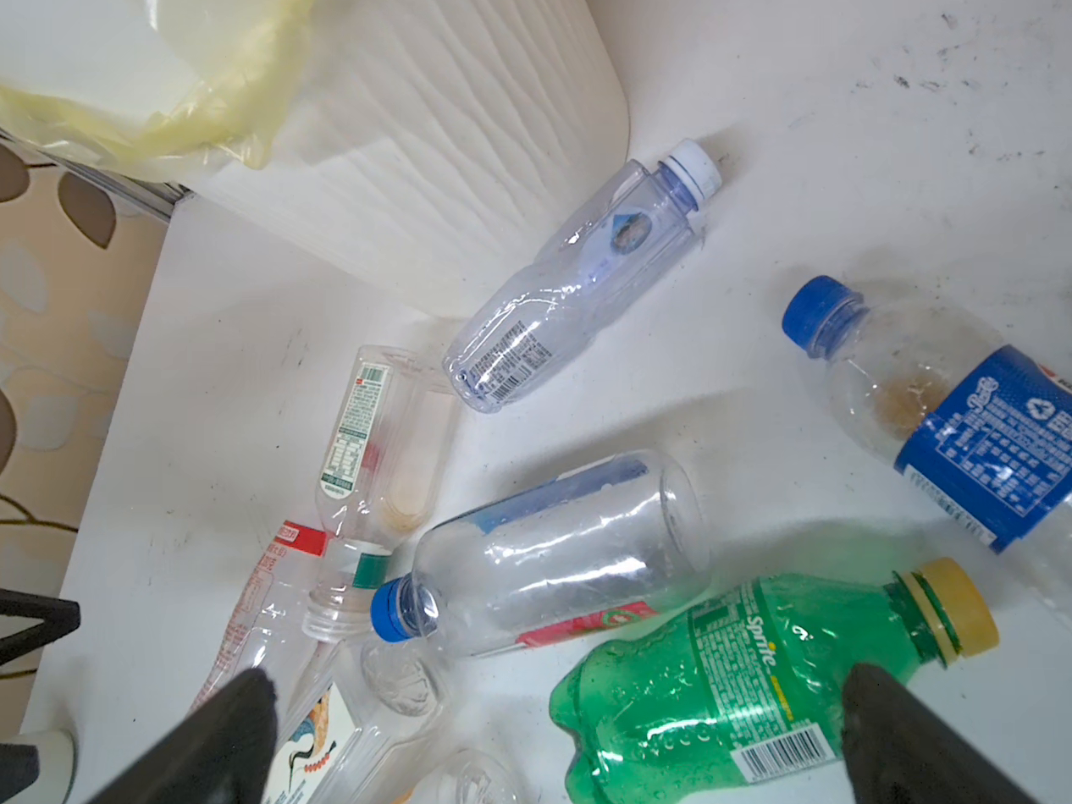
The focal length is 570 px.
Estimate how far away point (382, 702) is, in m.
0.287
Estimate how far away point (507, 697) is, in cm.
30.5
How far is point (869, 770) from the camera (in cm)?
8.6
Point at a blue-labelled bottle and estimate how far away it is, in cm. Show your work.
Location: (627, 236)
Endpoints: (459, 395), (709, 158)
Apparent size = sqrt((709 - 459)^2 + (395 - 158)^2) = 344 px
Physical size: about 18.2 cm
Distance = focal length * physical size / apparent size = 570 * 18.2 / 344 = 30.2 cm
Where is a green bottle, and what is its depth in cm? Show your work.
Location: (706, 705)
Endpoints: (575, 741), (986, 608)
Apparent size = sqrt((986 - 575)^2 + (741 - 608)^2) = 432 px
Physical size: about 15.3 cm
Distance = focal length * physical size / apparent size = 570 * 15.3 / 432 = 20.2 cm
